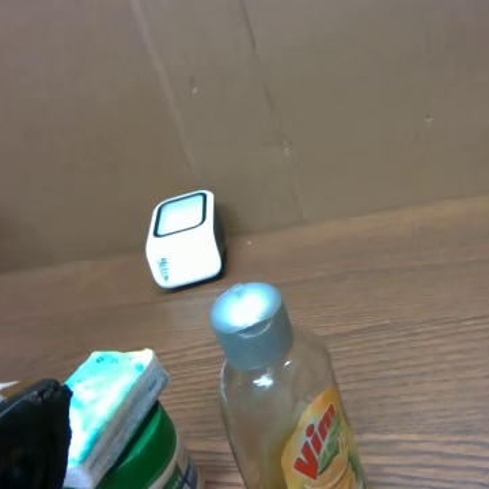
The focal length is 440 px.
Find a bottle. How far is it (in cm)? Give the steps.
Location: (283, 413)
Opposite edges: (222, 408), (333, 377)
Apparent size = √((333 − 222)² + (408 − 377)²) = 115 px
Physical size ≈ 5.1 cm
Distance = focal length × physical size ÷ apparent size = 440 × 5.1 ÷ 115 = 19.5 cm
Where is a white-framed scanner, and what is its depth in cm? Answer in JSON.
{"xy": [186, 232], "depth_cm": 55.6}
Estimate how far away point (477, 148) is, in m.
0.560
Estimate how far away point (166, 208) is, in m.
0.611
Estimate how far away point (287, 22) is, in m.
0.533
